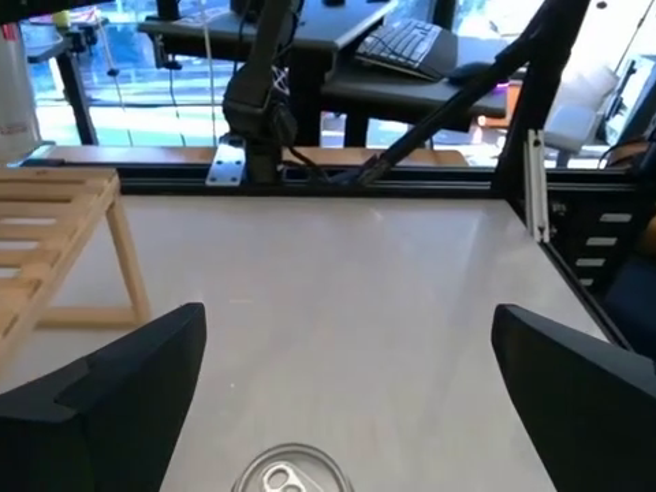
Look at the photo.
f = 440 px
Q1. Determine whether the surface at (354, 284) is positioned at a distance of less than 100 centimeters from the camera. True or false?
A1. true

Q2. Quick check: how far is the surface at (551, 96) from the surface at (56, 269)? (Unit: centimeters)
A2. That's roughly 59.2 centimeters.

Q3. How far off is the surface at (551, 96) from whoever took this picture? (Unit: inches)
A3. Somewhere near 23.0 inches.

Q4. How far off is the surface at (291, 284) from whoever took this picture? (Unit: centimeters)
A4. The camera is 49.9 centimeters from the surface at (291, 284).

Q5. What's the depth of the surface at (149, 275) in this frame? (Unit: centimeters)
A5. About 49.7 centimeters.

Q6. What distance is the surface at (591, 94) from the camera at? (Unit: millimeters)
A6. Somewhere near 2960 millimeters.

